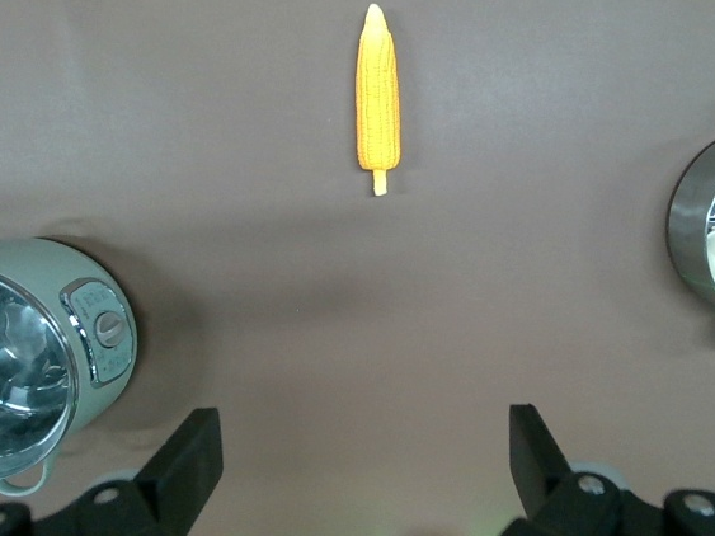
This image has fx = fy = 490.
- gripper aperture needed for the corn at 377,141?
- 1.8 in.
